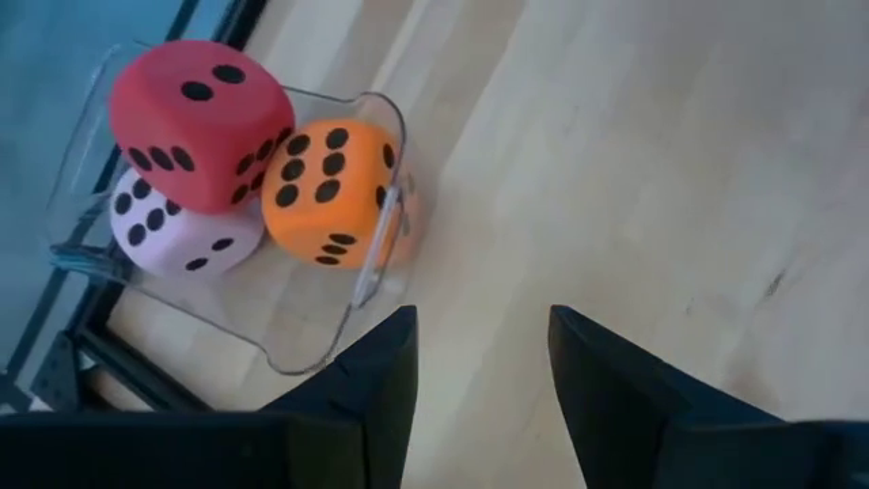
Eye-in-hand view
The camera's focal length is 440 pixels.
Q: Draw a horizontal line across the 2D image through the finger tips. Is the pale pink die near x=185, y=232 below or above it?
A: The pale pink die near x=185, y=232 appears above the finger tips in the 2D image.
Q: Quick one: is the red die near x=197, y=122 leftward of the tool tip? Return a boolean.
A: True
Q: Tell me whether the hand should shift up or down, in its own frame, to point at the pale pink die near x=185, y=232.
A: You'd move down.
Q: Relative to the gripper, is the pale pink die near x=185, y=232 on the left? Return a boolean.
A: True
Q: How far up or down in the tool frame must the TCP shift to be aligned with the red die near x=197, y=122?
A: It's 37 mm up.
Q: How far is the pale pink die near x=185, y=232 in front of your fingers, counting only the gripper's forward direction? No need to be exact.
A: Something like 217 mm.
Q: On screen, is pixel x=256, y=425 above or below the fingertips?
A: In the photo, pixel x=256, y=425 is below the fingertips.
